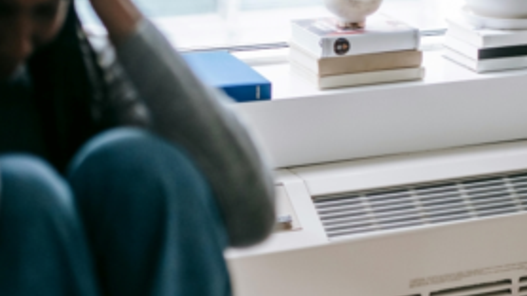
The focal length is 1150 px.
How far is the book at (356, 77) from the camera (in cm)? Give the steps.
Opposite edges: (291, 72), (423, 77)
Actual span ≈ 23.4 cm
Span in pixels = √((423 - 291)² + (77 - 72)²) = 132 px
Distance = focal length × actual span / span in pixels = 1150 × 23.4 / 132 = 203.9 cm
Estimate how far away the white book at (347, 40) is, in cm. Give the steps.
Opposite edges: (290, 38), (419, 34)
Actual span ≈ 22.6 cm
Span in pixels = √((419 - 290)² + (38 - 34)²) = 129 px
Distance = focal length × actual span / span in pixels = 1150 × 22.6 / 129 = 201.5 cm
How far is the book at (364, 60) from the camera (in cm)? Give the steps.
Opposite edges: (292, 56), (421, 62)
Actual span ≈ 22.9 cm
Span in pixels = √((421 - 292)² + (62 - 56)²) = 129 px
Distance = focal length × actual span / span in pixels = 1150 × 22.9 / 129 = 204.1 cm
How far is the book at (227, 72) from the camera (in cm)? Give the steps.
Opposite edges: (193, 51), (266, 99)
Actual span ≈ 14.5 cm
Span in pixels = √((266 - 193)² + (99 - 51)²) = 87 px
Distance = focal length × actual span / span in pixels = 1150 × 14.5 / 87 = 191.7 cm
